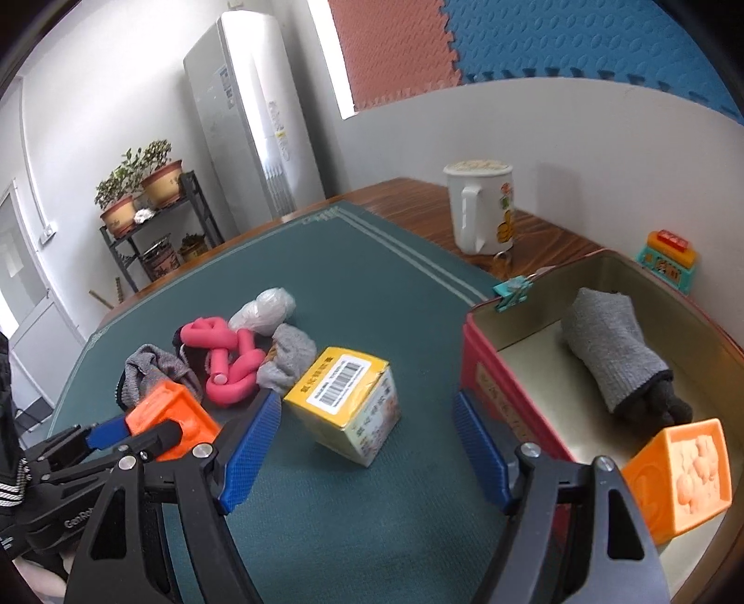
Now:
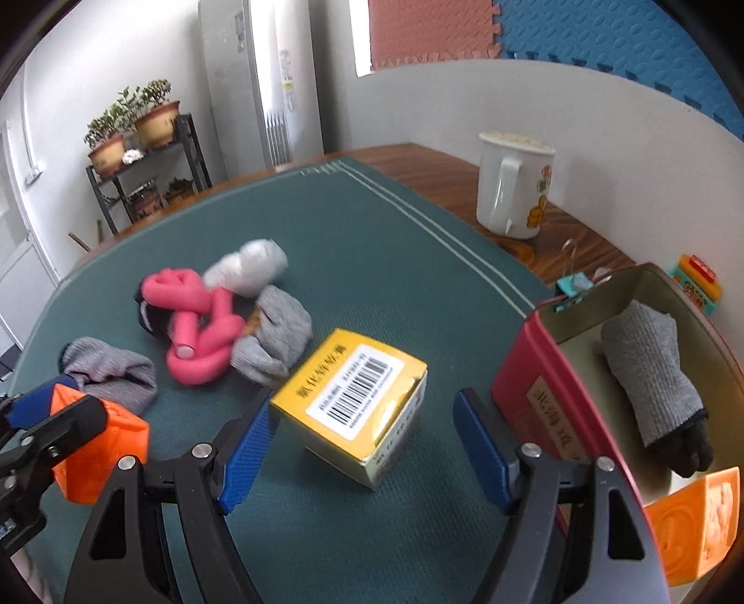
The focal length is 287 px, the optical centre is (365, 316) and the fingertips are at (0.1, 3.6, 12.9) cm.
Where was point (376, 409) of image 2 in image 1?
[351, 394]
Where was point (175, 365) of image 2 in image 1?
[213, 390]
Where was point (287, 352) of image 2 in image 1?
[298, 371]
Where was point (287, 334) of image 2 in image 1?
[297, 357]
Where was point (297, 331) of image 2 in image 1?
[304, 355]
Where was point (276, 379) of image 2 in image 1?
[289, 388]
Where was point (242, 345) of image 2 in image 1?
[263, 369]
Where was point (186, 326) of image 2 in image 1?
[219, 359]
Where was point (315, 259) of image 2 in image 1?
[318, 299]
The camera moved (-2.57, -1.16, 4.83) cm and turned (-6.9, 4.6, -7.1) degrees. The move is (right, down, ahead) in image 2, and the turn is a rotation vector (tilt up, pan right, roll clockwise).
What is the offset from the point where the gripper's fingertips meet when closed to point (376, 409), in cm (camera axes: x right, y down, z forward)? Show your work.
Same point in image 1: (351, 394)
Lens distortion: small
With the camera's turn undone = (351, 394) rotated by (6.9, -4.6, 7.1) degrees = (321, 355)
Parallax in x = 321 - 376 = -55 px
Pixels from centre = 321 - 365 = -44 px
Depth = (focal length · move right - pixels from centre · move ahead) / parallax = (287 · (-2.57) - (-44) · 4.83) / (-55) = (-737.59 - (-212.52)) / (-55) = -525.07 / (-55) = 9.5 cm
Right of the camera = (x - centre x) · depth / focal length = (376 - 365) · 9.5 / 287 = 0.4 cm
Down from the camera = (y - centre y) · depth / focal length = (409 - 316) · 9.5 / 287 = 3.1 cm
From the fingertips = (right, down, depth) - fingertips = (0.4, 3.1, 9.5) - (0.1, 3.6, 12.9) = (0.3, -0.5, -3.4) cm
Between the fingers? maybe
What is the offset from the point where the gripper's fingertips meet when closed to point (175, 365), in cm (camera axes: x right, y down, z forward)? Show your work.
Same point in image 1: (213, 390)
Lens distortion: significant, but it mostly cancels in the depth
With the camera's turn undone = (213, 390) rotated by (6.9, -4.6, 7.1) degrees = (179, 336)
Parallax in y = 336 - 365 = -29 px
Pixels from centre = 336 - 316 = 20 px
Depth = (focal length · move down - pixels from centre · move ahead) / parallax = (287 · (-1.16) - 20 · 4.83) / (-29) = (-332.92 - 96.6) / (-29) = -429.52 / (-29) = 14.8 cm
Right of the camera ≈ -11.9 cm
Down from the camera ≈ 3.1 cm
From the fingertips = (right, down, depth) - fingertips = (-11.9, 3.1, 14.8) - (0.1, 3.6, 12.9) = (-12.0, -0.5, 1.9) cm
Between the fingers? no
